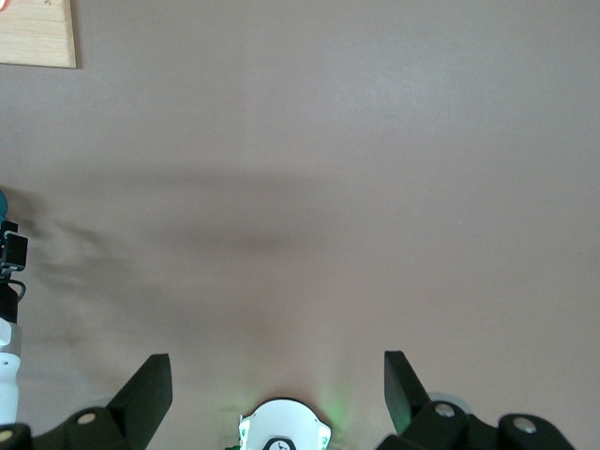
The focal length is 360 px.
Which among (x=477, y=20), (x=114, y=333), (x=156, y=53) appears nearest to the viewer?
(x=477, y=20)

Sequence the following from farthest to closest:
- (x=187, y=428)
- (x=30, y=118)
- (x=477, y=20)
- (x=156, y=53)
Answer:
(x=187, y=428) → (x=30, y=118) → (x=156, y=53) → (x=477, y=20)

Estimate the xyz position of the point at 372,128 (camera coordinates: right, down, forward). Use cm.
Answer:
(11.3, -15.7, 58.3)

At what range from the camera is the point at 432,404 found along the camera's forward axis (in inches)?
4.34

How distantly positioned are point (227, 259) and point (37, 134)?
39.0 cm

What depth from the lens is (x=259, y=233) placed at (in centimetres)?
64.4

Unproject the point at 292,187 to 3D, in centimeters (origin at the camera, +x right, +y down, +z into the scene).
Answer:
(-1.6, -6.7, 61.7)

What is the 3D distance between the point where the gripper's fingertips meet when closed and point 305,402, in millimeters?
647

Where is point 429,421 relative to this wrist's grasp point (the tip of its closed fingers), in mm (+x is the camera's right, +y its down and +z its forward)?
(46, -5, -64)

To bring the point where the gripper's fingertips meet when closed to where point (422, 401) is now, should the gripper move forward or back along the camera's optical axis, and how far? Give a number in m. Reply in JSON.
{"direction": "back", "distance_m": 0.050}

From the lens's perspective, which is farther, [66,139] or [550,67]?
[66,139]

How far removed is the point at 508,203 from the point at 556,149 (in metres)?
0.109

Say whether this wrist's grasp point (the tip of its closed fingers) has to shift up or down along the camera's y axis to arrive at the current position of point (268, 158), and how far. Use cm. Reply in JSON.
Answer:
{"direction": "up", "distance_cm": 17.3}

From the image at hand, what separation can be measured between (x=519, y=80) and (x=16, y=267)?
2.625 ft

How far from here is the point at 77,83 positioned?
1.945ft

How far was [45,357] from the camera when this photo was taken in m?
0.749

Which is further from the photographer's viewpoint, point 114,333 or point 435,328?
point 114,333

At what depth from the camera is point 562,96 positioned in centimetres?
55.1

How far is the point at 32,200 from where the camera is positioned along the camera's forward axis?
25.75 inches

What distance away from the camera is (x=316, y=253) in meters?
0.647

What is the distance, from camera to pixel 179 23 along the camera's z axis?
1.832ft

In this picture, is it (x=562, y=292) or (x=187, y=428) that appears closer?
(x=562, y=292)

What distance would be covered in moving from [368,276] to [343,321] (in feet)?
0.334

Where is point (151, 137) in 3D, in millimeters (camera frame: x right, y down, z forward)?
(-255, -150, 609)

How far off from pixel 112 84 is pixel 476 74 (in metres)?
0.580

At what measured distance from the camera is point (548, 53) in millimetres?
537

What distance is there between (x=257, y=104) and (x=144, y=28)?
20.9cm
